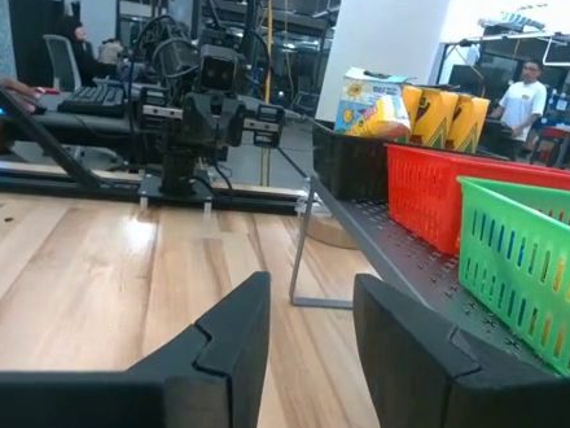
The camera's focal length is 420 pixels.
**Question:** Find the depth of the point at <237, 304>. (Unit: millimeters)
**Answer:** 84 mm

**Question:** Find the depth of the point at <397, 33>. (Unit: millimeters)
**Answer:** 636 mm

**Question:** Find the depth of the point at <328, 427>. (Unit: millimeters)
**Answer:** 322 mm

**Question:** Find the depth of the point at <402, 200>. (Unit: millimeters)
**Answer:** 317 mm

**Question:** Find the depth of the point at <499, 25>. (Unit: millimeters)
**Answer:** 3905 mm

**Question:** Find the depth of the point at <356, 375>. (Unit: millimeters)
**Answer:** 386 mm

